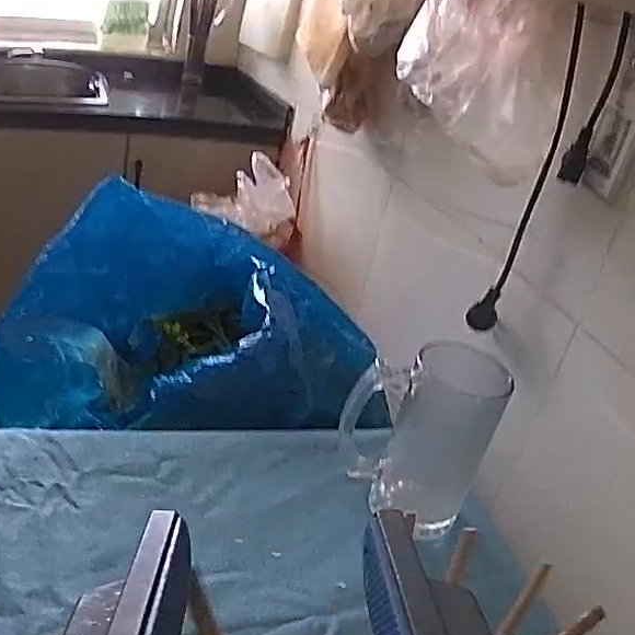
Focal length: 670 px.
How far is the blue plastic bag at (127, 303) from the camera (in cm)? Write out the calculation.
True size ≈ 39.8 cm
Opposite edges: (11, 302), (338, 305)
Size in the image = √((338 − 11)² + (305 − 302)²) = 327 px
Distance = focal length × true size ÷ size in the image = 670 × 39.8 ÷ 327 = 81.5 cm
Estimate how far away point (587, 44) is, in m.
0.573
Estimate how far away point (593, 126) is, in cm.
57.4
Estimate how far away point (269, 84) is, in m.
1.540
